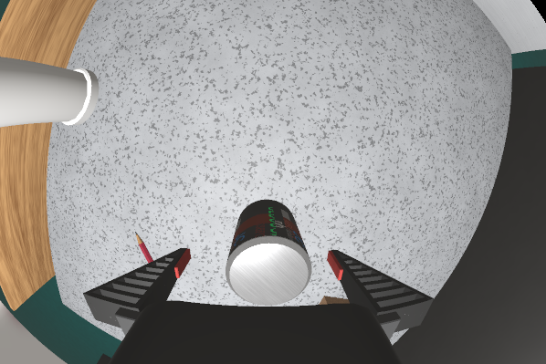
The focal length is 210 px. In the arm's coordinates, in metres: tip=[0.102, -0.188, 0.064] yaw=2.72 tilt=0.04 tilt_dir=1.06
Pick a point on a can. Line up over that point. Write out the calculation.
Can: pixel (268, 255)
Where the gripper would land: (259, 243)
Offset right in the image ≈ 0.007 m
Offset up in the image ≈ -0.011 m
Image right, in the arm's axes = (cos(yaw), sin(yaw)) = (cos(2.72), sin(2.72)) = (-0.912, 0.409)
Image up, in the arm's axes = (-sin(yaw), cos(yaw)) = (-0.409, -0.912)
Move = offset right · image right + offset up · image up = 0.007 · (-0.912, 0.409) + (-0.011) · (-0.409, -0.912) = (-0.002, 0.013) m
Goal = tip + move = (0.102, -0.188) + (-0.002, 0.013) = (0.100, -0.175) m
Distance to move = √((-0.002)² + 0.013²) = 0.013 m
Lined up before moving (within 0.02 m)? 0.013 < 0.02, so yes
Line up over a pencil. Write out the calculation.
Pencil: pixel (144, 249)
Where the gripper would land: (259, 243)
Offset right in the image ≈ -0.169 m
Offset up in the image ≈ -0.075 m
Image right, in the arm's axes = (cos(yaw), sin(yaw)) = (cos(2.72), sin(2.72)) = (-0.912, 0.409)
Image up, in the arm's axes = (-sin(yaw), cos(yaw)) = (-0.409, -0.912)
Move = offset right · image right + offset up · image up = -0.169 · (-0.912, 0.409) + (-0.075) · (-0.409, -0.912) = (0.185, -0.001) m
Goal = tip + move = (0.102, -0.188) + (0.185, -0.001) = (0.287, -0.189) m
Distance to move = √(0.185² + (-0.001)²) = 0.185 m
Lined up before moving (within 0.02 m)? 0.185 ≥ 0.02, so no
